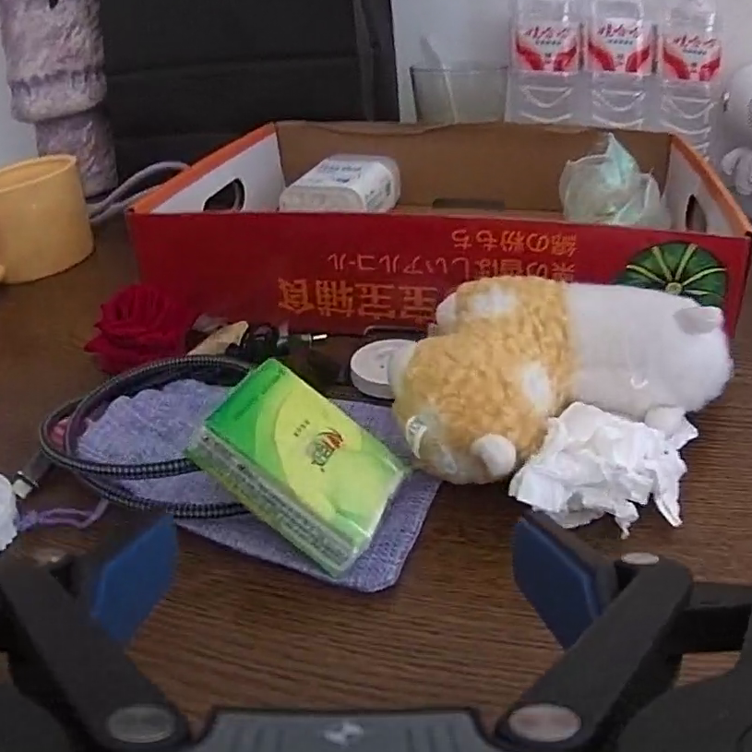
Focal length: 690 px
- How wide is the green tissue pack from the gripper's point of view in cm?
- 6.5 cm
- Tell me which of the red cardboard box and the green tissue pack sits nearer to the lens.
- the green tissue pack
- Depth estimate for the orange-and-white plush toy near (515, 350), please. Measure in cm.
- 24.0 cm
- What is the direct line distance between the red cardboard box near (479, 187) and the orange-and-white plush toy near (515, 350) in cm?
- 31.7 cm
